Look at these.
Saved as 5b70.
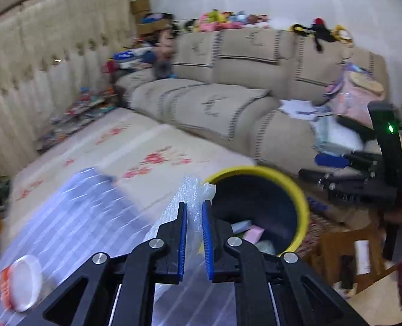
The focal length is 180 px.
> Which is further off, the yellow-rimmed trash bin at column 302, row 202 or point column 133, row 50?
point column 133, row 50
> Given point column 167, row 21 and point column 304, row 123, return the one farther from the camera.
point column 167, row 21
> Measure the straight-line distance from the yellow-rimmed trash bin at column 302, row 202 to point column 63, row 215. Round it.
48 cm
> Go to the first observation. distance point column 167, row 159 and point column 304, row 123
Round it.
89 cm
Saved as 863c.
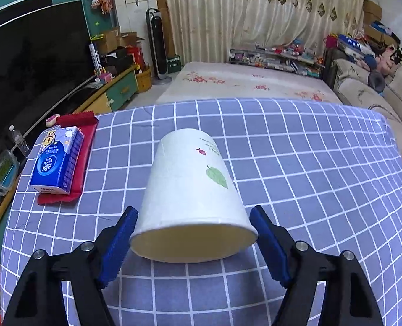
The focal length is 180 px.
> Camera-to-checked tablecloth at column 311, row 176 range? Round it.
15 cm
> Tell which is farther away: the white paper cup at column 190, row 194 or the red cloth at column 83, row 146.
the red cloth
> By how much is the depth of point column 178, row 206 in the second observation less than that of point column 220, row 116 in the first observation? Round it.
103 cm
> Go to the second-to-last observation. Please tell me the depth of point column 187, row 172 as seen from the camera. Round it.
111 cm
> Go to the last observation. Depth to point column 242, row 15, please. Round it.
178 cm
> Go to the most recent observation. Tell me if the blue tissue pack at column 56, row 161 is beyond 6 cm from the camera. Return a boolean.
true
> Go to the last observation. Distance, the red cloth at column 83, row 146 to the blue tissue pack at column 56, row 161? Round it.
4 cm
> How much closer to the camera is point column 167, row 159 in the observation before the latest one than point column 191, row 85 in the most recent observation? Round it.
34 cm
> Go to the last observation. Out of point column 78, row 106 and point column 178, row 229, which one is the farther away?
point column 78, row 106
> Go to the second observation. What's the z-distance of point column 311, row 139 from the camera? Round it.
18 cm
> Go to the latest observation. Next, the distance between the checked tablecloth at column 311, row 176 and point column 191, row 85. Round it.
160 cm
